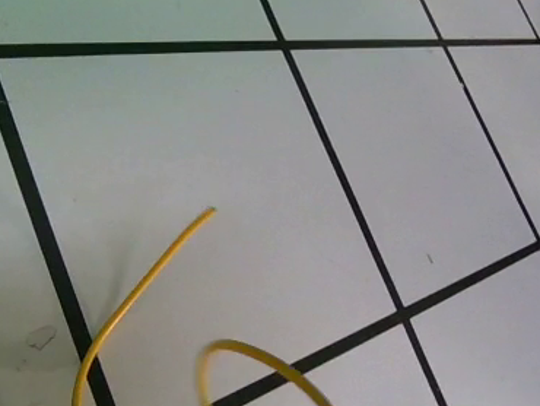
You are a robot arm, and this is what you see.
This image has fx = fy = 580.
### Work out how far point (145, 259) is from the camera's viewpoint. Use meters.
0.142 meters

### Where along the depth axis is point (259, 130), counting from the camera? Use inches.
7.1 inches

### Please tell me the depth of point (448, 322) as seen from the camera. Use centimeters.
19.6 centimeters

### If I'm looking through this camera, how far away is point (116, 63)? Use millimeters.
160 millimeters

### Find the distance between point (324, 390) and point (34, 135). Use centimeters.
10.0 centimeters

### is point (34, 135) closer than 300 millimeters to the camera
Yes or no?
yes

